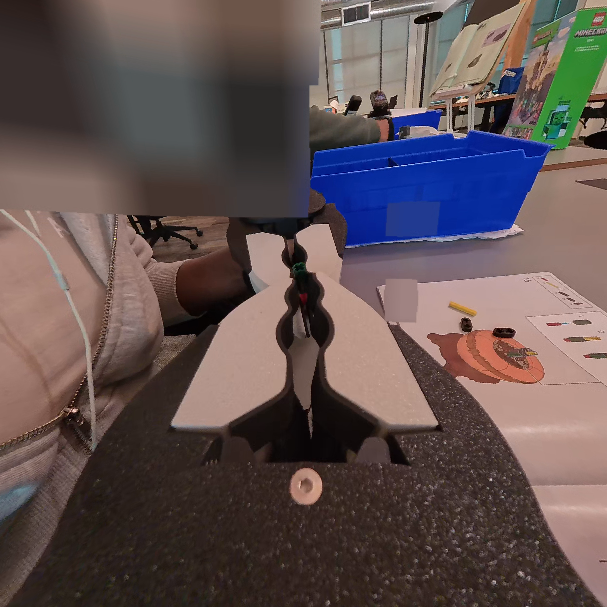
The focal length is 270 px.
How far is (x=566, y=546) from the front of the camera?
0.12 meters

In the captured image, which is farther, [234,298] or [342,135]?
[342,135]

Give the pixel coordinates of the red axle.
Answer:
(302, 298)

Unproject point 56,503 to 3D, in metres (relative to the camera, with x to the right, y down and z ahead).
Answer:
(-0.160, 0.129, 0.178)

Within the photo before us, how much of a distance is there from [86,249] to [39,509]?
0.18 metres

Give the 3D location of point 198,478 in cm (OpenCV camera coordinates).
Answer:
(-2.0, 3.3, 5.1)

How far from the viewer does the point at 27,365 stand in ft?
0.55

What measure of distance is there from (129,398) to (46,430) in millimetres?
69

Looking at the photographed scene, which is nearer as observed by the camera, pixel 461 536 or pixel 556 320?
pixel 461 536

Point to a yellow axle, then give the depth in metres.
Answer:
(462, 308), 0.245 metres

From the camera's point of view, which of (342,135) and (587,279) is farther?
(342,135)

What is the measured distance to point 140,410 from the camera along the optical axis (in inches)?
2.64

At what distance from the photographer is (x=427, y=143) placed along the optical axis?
0.47m

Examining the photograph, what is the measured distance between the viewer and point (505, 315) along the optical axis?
23.6 centimetres

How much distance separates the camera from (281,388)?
0.07m

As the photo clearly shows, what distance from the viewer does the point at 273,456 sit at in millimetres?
166

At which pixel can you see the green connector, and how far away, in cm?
(298, 270), 14.8 cm

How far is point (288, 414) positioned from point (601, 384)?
216 millimetres

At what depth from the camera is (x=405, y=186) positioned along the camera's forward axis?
1.089 feet

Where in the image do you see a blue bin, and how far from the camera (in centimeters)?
(421, 188), 33.2 centimeters

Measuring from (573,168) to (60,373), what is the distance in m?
0.90
